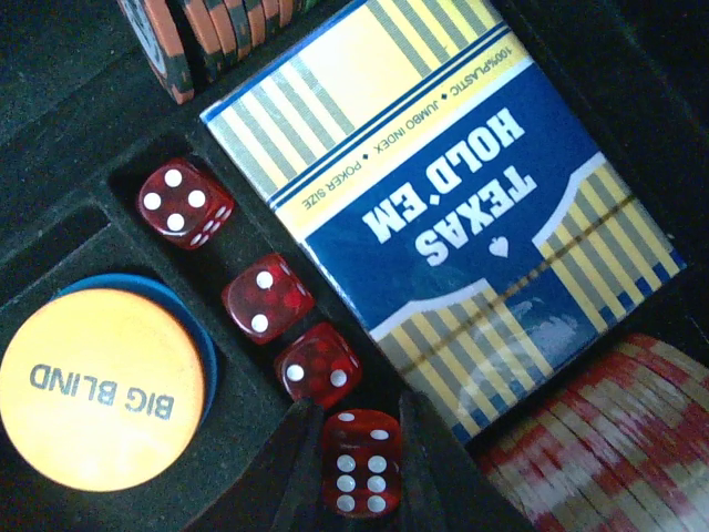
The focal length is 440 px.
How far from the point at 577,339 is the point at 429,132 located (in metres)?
0.055

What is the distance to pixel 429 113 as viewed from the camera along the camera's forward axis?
0.091 metres

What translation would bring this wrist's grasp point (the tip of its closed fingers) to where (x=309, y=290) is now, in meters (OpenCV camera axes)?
(-0.011, -0.028, 0.004)

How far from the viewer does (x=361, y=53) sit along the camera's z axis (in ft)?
0.298

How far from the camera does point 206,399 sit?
0.348 feet

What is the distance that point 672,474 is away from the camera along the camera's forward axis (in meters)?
0.077

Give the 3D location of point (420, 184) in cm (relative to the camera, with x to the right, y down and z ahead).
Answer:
(1.4, -1.7, 9.1)

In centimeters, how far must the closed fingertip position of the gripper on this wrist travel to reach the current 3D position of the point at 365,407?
0.7

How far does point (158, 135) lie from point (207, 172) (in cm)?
1.3

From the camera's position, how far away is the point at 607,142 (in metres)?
0.093

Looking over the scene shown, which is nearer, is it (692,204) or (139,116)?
(692,204)

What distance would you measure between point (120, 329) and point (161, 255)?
0.070 feet

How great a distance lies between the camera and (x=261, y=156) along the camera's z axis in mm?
91

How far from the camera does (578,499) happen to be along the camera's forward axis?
0.260 ft

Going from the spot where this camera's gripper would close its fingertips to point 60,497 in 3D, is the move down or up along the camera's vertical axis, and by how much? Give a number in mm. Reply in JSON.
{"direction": "down", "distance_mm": 25}

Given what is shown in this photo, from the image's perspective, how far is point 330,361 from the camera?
3.83 inches

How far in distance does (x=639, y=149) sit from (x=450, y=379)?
2.47 inches

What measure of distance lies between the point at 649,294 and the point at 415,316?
0.052 meters

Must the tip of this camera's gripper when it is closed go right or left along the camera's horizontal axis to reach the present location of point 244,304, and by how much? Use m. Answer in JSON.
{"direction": "left", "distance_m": 0.026}

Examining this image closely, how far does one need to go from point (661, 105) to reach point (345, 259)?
6.9 cm

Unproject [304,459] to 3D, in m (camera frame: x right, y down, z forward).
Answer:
(-0.008, 0.031, 0.068)

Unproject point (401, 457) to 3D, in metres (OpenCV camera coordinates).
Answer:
(0.009, 0.037, 0.083)

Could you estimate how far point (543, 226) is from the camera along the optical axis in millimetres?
92
